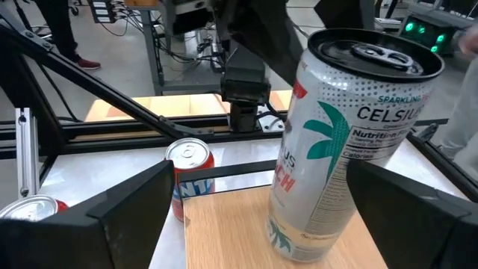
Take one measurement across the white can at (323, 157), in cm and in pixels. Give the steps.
Real size: about 15.5 cm
Opposite edges: (277, 251), (386, 33)
Apparent size = sqrt((386 - 277)^2 + (251 - 33)^2) = 244 px
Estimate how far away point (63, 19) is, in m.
1.926
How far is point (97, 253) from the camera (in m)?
0.056
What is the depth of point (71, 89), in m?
2.089
